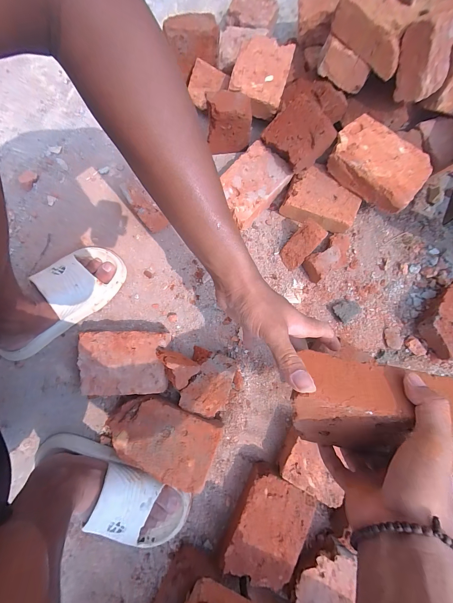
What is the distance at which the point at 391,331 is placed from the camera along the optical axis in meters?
0.49

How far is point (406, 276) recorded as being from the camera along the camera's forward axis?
511 millimetres

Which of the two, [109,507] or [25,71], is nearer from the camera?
[109,507]

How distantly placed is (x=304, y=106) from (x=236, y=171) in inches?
6.20

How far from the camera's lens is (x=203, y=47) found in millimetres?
512

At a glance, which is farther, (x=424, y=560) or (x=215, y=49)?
(x=215, y=49)

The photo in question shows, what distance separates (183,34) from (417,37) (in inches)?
15.68

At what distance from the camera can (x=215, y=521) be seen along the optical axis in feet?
1.43

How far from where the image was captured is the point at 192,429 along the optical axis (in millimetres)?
410

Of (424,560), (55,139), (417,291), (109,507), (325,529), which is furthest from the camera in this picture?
(55,139)

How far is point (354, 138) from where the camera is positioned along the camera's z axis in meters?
0.46

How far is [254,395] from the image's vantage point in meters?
0.48

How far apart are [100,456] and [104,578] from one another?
0.19 m

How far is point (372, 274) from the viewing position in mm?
519

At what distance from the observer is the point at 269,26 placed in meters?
0.60

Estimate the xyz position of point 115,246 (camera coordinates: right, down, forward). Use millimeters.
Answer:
(-233, -115, 542)

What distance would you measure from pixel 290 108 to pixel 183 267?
1.172 ft

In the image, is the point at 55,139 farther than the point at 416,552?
Yes

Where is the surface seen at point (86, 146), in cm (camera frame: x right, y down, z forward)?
(-31.3, -34.7, 57.7)

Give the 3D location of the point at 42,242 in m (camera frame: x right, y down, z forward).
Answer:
(-0.388, -0.125, 0.544)

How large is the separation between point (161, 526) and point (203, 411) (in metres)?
0.19

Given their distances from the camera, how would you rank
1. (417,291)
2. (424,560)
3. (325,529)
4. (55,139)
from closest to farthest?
(424,560), (325,529), (417,291), (55,139)

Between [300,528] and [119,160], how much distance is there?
0.77 m
